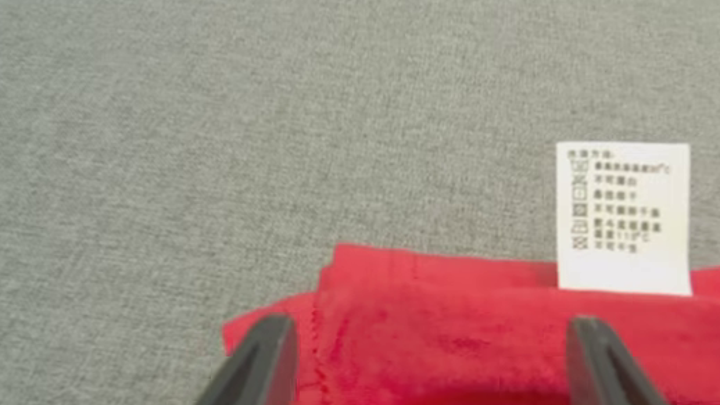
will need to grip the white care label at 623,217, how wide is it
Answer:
2.6 centimeters.
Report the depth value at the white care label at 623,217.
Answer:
12.9 centimeters.
